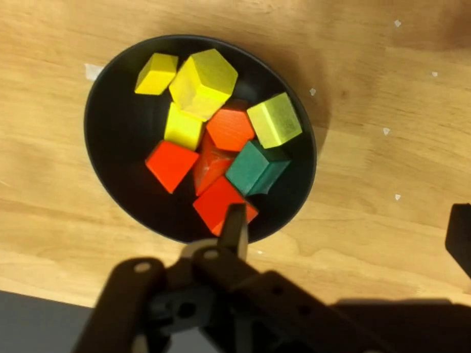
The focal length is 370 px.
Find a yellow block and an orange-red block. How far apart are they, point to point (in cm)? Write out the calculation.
Yellow block: at (156, 75), depth: about 27.1 cm
Orange-red block: at (172, 159), depth: about 30.4 cm
Difference in the image plane: about 5.8 cm
Depth difference = 30.4 - 27.1 = 3.3 cm
Straight-line distance = sqrt(difference in the image plane^2 + depth difference^2) = sqrt(5.8^2 + 3.3^2) = 6.7 cm
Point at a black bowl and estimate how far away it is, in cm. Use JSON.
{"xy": [124, 114], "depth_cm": 30.0}
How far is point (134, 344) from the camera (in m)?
0.080
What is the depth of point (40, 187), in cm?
38.3
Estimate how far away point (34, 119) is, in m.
0.344
